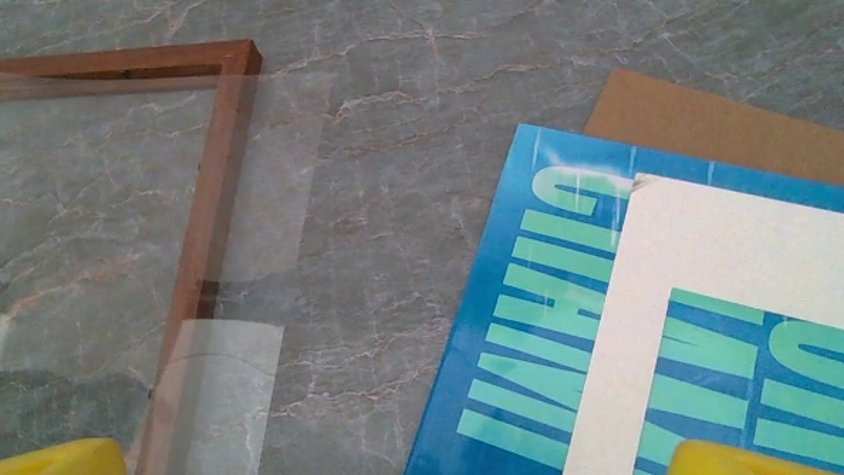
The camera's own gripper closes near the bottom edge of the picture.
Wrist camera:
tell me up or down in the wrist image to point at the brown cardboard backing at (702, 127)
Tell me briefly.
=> Up, in the image.
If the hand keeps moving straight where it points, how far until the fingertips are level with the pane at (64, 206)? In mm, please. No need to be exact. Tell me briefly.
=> Around 231 mm forward.
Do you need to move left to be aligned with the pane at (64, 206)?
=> yes
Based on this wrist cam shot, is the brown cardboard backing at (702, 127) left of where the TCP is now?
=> no
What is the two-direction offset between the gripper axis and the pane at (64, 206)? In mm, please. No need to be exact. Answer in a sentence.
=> Go 191 mm left and 40 mm down.
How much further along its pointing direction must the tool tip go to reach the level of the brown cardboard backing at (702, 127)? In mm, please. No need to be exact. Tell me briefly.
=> 189 mm forward.
